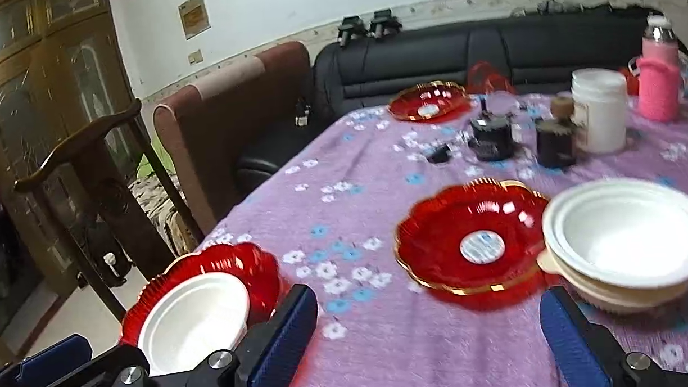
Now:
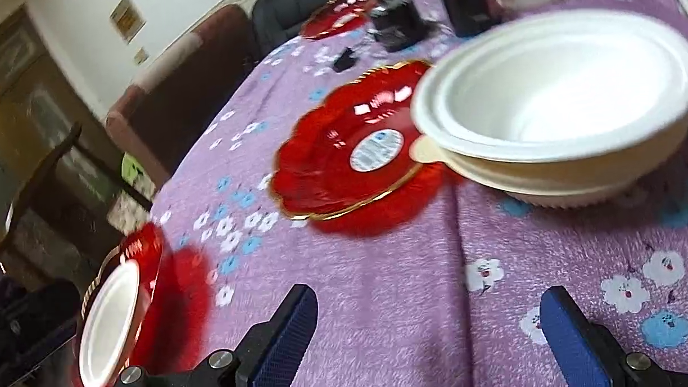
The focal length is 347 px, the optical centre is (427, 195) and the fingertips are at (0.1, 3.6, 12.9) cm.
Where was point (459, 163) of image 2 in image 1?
[570, 274]
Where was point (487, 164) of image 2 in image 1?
[584, 277]
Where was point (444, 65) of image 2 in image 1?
[559, 201]
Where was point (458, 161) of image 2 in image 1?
[570, 273]
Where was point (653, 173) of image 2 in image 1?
[673, 300]
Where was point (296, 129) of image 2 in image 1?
[413, 209]
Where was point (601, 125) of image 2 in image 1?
[650, 268]
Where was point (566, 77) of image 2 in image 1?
[630, 227]
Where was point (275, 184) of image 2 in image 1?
[399, 252]
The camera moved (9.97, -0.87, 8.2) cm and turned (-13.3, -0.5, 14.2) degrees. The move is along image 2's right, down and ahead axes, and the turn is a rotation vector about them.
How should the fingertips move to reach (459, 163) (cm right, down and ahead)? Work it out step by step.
Same point in image 1: (570, 274)
Lens distortion: too large to triangulate
Depth by eye: about 15.5 cm
Right of the camera = (x - centre x) * depth / focal length = (459 - 427) * 15.5 / 347 = 1.4 cm
Down from the camera = (y - centre y) * depth / focal length = (163 - 195) * 15.5 / 347 = -1.4 cm
From the fingertips = (right, down, depth) - fingertips = (1.4, -1.4, 15.5) - (0.1, 3.6, 12.9) = (1.3, -5.0, 2.6) cm
Between the fingers? no
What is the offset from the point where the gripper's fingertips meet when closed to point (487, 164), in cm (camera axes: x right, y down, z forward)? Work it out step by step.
Same point in image 1: (584, 277)
Lens distortion: too large to triangulate
Depth by eye: about 14.1 cm
Right of the camera = (x - centre x) * depth / focal length = (487 - 427) * 14.1 / 347 = 2.4 cm
Down from the camera = (y - centre y) * depth / focal length = (164 - 195) * 14.1 / 347 = -1.3 cm
From the fingertips = (right, down, depth) - fingertips = (2.4, -1.3, 14.1) - (0.1, 3.6, 12.9) = (2.3, -4.9, 1.2) cm
Between the fingers? no
